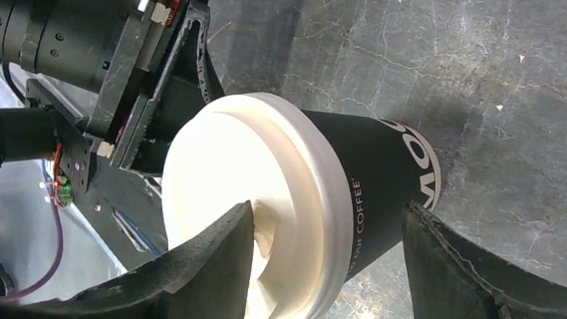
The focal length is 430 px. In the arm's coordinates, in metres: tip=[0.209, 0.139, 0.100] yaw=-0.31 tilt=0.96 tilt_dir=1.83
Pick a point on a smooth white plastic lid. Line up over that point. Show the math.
Smooth white plastic lid: pixel (252, 154)
Spot straight below the gripper: (329, 211)
Error right in the image ≈ -0.014 m
Error up in the image ≈ 0.021 m
Image right, in the arm's axes = (cos(yaw), sin(yaw)) = (cos(-0.31), sin(-0.31)) = (0.952, -0.305)
Image up, in the arm's axes = (-sin(yaw), cos(yaw)) = (0.305, 0.952)
Move = error right × image right + error up × image up = -0.014 × (0.952, -0.305) + 0.021 × (0.305, 0.952) = (-0.007, 0.024) m
Goal = tip + move = (0.209, 0.139) + (-0.007, 0.024) = (0.202, 0.163) m
Distance to move = √((-0.007)² + 0.024²) = 0.025 m
Lined up already (within 0.02 m)? 0.025 ≥ 0.02, so no
